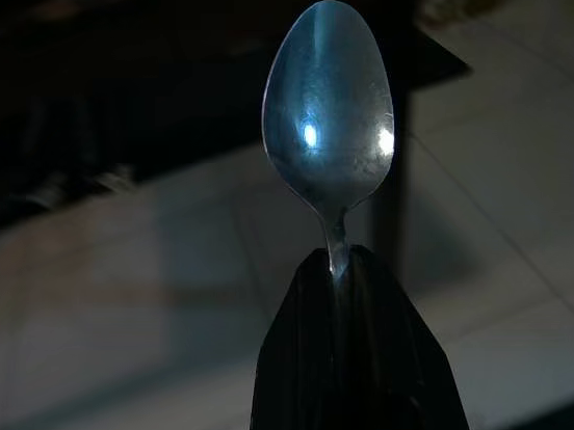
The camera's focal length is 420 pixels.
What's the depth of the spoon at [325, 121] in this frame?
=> Approximately 11.7 centimeters
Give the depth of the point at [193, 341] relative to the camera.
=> Approximately 86.2 centimeters
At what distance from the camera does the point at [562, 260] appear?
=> Approximately 83.2 centimeters
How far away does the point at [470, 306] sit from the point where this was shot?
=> Approximately 80.6 centimeters
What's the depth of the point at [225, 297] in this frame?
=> Approximately 91.2 centimeters
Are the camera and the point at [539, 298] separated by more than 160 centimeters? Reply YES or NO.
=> NO
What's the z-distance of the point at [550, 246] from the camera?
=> Approximately 85.3 centimeters
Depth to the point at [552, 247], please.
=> Approximately 85.1 centimeters
